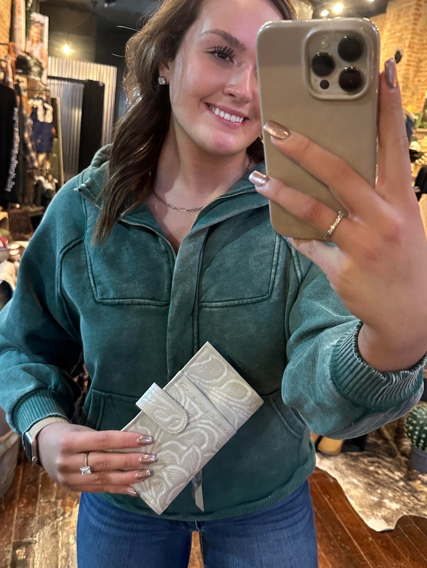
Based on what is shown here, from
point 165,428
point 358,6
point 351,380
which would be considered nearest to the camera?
point 351,380

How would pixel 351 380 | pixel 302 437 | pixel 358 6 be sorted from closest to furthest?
pixel 351 380 < pixel 302 437 < pixel 358 6

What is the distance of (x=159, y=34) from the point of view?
33.3 inches

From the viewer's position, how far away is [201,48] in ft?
2.51

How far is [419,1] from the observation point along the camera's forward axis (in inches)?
238

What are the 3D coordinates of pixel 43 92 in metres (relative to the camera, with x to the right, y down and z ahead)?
(-1.48, -1.68, 4.11)

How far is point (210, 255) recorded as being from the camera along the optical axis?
804 mm

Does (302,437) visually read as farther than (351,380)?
Yes

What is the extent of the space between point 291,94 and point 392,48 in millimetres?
7321

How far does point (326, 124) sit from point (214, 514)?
2.39 ft

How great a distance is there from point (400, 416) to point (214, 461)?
409 mm

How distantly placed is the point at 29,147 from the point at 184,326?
3.26m

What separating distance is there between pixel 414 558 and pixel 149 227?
1893 millimetres

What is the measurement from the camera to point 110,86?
20.7 ft

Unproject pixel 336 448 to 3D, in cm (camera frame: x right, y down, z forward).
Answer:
(65, 86, 251)

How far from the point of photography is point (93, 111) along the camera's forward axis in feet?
19.0

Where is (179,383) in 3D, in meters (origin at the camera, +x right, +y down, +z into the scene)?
(-0.05, 0.16, 0.76)

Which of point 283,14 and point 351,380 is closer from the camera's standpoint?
point 351,380

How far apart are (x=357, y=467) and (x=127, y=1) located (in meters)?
8.47

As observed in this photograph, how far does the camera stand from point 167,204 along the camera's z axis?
2.96 ft

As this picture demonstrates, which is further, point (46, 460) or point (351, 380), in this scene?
point (46, 460)

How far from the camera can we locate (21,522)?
6.41 ft

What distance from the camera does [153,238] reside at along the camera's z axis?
0.84 meters
